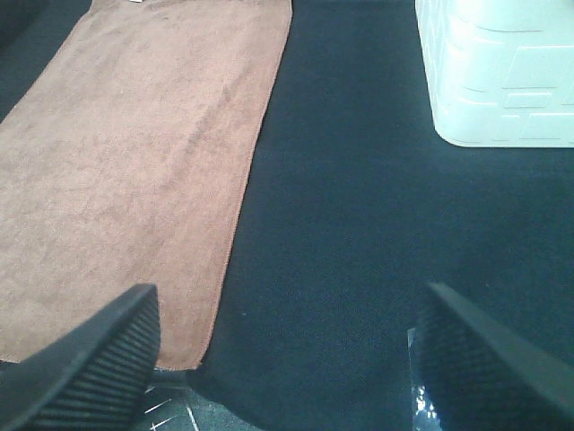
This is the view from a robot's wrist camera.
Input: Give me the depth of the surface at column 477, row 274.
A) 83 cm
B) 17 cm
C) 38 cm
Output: C
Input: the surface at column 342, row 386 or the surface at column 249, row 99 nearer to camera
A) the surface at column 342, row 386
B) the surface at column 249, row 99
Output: A
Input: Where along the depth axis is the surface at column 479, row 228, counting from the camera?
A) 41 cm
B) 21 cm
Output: A
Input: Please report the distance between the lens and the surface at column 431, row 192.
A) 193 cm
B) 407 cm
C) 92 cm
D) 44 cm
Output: D
